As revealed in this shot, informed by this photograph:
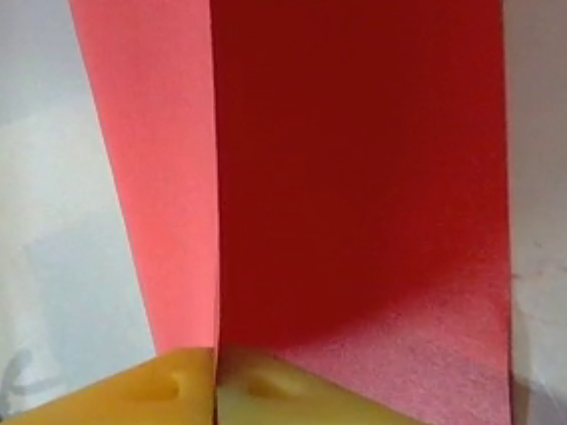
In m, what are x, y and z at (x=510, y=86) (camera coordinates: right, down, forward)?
(0.023, -0.013, 0.081)

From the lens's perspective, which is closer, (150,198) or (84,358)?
(150,198)

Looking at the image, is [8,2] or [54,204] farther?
[54,204]

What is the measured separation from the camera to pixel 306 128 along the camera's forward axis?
0.303ft

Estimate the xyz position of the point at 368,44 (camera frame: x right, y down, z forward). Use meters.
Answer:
(0.009, -0.019, 0.086)

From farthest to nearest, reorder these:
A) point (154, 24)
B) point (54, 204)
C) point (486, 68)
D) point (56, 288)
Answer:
point (56, 288) > point (54, 204) > point (154, 24) > point (486, 68)

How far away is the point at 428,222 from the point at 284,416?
30 mm

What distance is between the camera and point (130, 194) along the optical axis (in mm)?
171

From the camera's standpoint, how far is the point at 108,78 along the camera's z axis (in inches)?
6.15

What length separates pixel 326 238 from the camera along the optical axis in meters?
0.099

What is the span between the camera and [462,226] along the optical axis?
0.092m

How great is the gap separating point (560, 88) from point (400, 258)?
0.101 ft

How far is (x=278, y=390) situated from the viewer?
0.275ft

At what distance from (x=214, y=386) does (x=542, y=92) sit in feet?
0.143

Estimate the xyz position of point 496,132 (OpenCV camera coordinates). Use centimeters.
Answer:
(2.2, -0.8, 8.4)

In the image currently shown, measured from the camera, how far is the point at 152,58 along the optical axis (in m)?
0.137

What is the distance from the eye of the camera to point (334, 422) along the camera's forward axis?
76 millimetres

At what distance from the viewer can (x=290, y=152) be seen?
0.094 metres

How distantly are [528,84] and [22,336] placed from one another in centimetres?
29.3

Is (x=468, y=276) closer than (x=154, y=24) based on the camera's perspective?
Yes

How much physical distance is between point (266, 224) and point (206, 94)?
37 mm

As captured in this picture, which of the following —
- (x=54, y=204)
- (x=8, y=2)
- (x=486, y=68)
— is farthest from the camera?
(x=54, y=204)

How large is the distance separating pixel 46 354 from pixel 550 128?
0.261 meters
